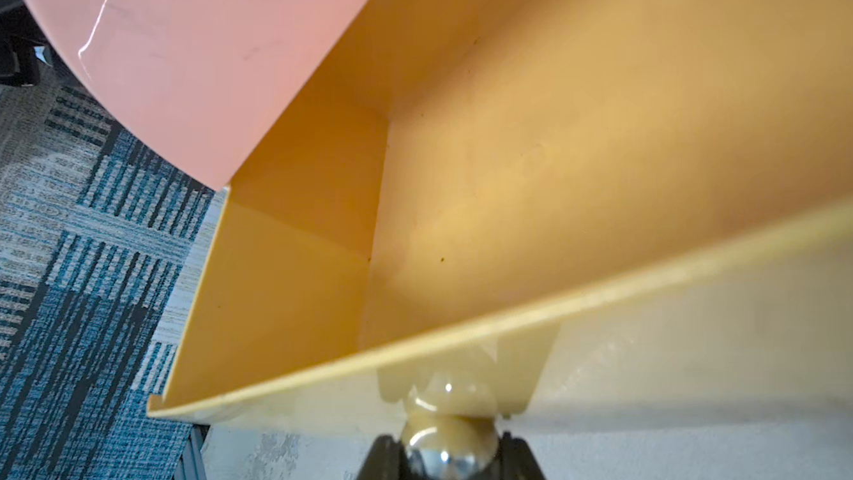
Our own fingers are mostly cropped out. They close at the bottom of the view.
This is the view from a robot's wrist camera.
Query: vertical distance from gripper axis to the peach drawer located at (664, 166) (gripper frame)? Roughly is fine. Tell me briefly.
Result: Should be 50 millimeters up.
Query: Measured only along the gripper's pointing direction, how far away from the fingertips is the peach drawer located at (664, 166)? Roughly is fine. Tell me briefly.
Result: The peach drawer located at (664, 166) is 44 millimeters ahead.
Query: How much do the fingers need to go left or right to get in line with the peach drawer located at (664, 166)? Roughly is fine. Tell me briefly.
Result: Estimate: 54 millimeters to the right.
